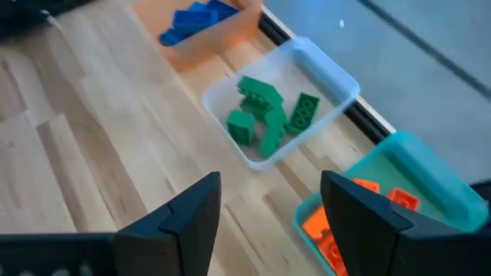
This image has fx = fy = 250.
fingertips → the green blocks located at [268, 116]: 24.1 cm
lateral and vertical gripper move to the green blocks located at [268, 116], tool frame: 1.5 cm right, then 3.6 cm down
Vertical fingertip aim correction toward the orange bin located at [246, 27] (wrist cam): Up
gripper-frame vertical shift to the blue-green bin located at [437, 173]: 9.1 cm down
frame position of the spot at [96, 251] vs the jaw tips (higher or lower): Lower
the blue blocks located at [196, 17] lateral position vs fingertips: 9.9 cm left
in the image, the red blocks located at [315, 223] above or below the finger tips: Below
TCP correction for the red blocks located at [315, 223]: 6.8 cm right, then 14.3 cm down
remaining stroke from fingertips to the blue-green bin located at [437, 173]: 17.3 cm
